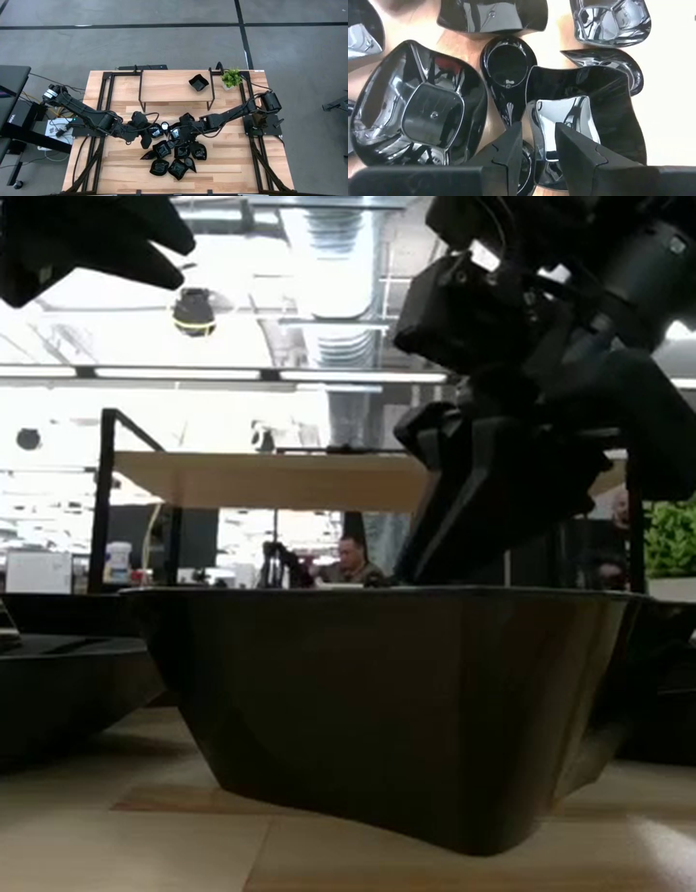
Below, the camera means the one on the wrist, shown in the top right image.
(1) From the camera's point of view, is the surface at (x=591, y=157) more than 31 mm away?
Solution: Yes
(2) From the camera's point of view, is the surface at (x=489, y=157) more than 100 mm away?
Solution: No
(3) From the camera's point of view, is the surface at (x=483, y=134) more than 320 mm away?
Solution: No
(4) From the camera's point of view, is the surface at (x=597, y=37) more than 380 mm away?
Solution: No
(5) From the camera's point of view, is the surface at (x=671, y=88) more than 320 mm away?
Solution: No
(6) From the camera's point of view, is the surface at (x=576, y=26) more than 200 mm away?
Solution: No
